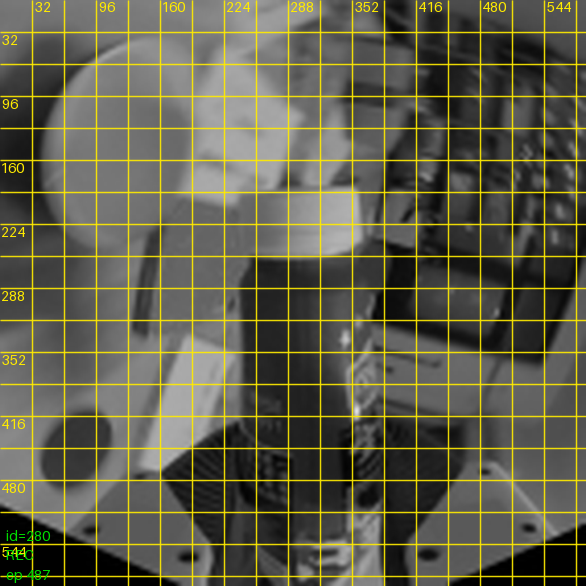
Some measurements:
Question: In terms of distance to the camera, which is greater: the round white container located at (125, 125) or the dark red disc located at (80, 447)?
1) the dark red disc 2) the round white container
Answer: 1) the dark red disc

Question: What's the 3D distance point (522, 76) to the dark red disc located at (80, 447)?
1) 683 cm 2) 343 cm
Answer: 2) 343 cm

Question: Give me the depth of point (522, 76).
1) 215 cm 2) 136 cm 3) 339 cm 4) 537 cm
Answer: 1) 215 cm

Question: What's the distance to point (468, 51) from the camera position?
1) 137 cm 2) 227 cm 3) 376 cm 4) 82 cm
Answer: 2) 227 cm

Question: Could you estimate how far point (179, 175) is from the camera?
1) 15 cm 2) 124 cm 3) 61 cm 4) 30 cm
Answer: 1) 15 cm

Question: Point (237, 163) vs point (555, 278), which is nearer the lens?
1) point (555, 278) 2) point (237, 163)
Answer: 2) point (237, 163)

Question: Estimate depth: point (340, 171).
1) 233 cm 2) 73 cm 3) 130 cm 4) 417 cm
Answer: 2) 73 cm

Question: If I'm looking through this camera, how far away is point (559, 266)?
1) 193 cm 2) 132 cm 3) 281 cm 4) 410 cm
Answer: 3) 281 cm

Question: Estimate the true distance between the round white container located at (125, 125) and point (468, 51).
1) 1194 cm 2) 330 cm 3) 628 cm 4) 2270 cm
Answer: 2) 330 cm

